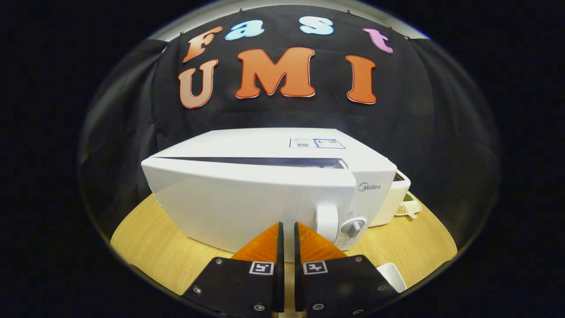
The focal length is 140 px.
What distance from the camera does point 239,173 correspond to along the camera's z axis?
13.5 cm

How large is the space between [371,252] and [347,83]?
0.688 m

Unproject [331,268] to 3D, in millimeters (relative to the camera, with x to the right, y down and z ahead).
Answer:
(27, 72, 62)

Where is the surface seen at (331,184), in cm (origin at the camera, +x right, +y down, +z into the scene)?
(3.9, 2.0, 12.3)

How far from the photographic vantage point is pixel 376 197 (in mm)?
153

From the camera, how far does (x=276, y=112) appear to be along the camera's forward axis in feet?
1.932

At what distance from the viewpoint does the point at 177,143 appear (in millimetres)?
711

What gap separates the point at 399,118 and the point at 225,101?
2.828ft

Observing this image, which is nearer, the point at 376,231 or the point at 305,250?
the point at 305,250

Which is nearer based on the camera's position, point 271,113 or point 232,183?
point 232,183

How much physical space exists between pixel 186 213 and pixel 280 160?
0.189 meters

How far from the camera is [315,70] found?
1.568 feet

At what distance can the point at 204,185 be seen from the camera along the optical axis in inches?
5.64

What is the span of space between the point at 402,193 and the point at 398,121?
537 millimetres

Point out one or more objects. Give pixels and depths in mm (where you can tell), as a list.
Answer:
- dial (353, 227): 169 mm
- door handle (326, 223): 123 mm
- counter (150, 238)

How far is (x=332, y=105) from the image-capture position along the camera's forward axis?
0.551 m

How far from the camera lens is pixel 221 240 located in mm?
212

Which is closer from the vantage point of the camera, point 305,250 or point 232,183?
point 305,250
